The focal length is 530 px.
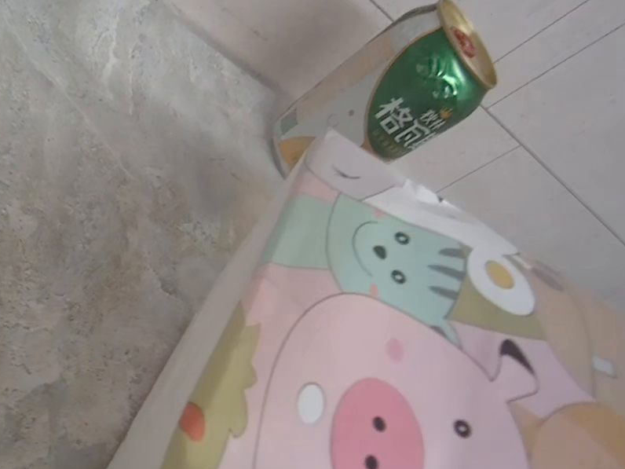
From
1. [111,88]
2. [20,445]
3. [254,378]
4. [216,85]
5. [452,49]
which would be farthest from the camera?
[216,85]

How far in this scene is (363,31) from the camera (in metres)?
0.442

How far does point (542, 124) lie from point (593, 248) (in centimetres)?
21.7

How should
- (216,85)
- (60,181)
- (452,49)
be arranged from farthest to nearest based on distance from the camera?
(216,85) → (452,49) → (60,181)

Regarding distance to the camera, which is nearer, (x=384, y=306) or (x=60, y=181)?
(x=384, y=306)

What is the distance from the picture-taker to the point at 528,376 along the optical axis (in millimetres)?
172

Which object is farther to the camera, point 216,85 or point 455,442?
point 216,85

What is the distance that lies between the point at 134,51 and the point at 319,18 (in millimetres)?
161

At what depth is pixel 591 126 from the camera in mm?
562

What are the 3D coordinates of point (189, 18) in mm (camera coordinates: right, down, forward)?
(-83, -138, 366)

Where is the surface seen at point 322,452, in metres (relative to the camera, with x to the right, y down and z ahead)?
(0.002, 0.044, 0.118)

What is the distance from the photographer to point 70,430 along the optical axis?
18.3 centimetres

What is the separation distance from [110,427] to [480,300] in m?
0.137

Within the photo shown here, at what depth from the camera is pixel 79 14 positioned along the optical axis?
11.12 inches

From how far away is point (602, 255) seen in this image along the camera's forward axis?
2.390ft

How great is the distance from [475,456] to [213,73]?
28.5 centimetres

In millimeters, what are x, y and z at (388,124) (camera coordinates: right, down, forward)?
(37, -57, 343)

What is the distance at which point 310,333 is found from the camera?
0.136 m

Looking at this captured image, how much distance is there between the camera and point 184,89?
0.332 metres

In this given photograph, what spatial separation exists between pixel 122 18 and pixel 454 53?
18.2 centimetres

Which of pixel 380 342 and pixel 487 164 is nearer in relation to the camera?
pixel 380 342

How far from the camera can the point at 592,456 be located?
16.6 centimetres

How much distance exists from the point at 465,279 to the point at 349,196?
0.041m
